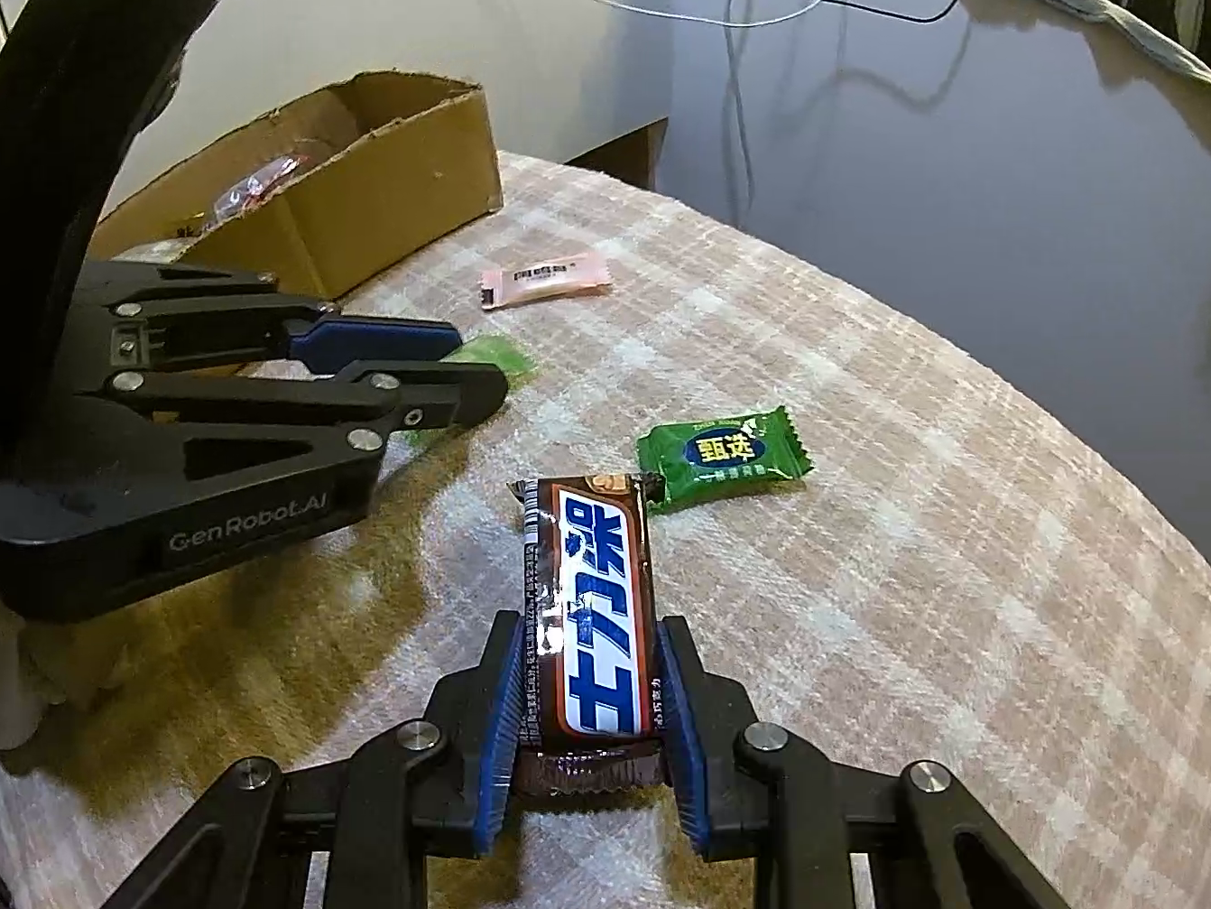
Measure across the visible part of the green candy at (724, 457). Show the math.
True size ≈ 2.2 cm
Edge pixels: (715, 420), (733, 495)
Apparent size = √((733 - 715)² + (495 - 420)²) = 77 px
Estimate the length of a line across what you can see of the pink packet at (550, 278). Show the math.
True size ≈ 5.0 cm
Edge pixels: (479, 290), (608, 270)
Apparent size = √((608 - 479)² + (290 - 270)²) = 131 px
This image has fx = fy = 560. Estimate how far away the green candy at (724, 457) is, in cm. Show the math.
Depth = focal length × true size / apparent size = 560 × 2.2 / 77 = 16.0 cm
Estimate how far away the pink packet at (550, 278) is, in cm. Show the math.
Depth = focal length × true size / apparent size = 560 × 5.0 / 131 = 21.4 cm
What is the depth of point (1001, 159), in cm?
34.8
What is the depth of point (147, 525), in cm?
6.6
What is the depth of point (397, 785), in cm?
6.5
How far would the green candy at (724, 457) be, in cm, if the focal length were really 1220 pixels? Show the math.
Depth = focal length × true size / apparent size = 1220 × 2.2 / 77 = 34.9 cm
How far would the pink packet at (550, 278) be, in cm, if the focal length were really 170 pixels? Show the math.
Depth = focal length × true size / apparent size = 170 × 5.0 / 131 = 6.5 cm
